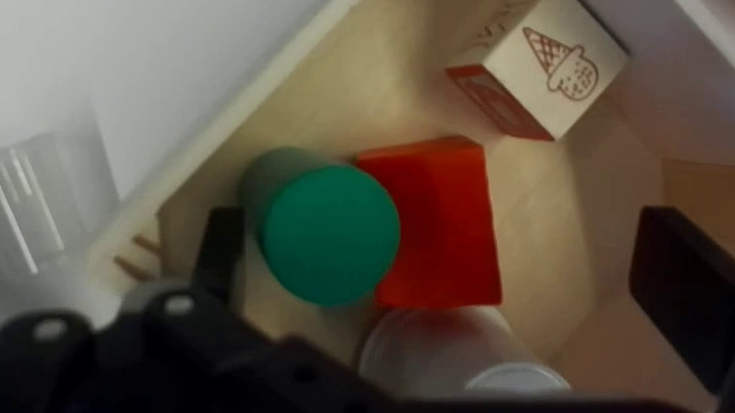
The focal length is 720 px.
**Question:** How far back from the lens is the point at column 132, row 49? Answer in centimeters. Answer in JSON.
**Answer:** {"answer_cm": 20}

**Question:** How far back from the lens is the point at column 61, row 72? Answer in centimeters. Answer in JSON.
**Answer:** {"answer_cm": 19}

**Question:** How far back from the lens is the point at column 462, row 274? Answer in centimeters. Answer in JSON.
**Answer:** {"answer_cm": 19}

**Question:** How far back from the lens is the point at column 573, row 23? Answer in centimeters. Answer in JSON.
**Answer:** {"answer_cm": 19}

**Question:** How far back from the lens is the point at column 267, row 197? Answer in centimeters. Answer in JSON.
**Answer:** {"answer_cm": 15}

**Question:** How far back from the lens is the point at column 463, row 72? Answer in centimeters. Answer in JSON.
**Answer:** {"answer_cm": 20}

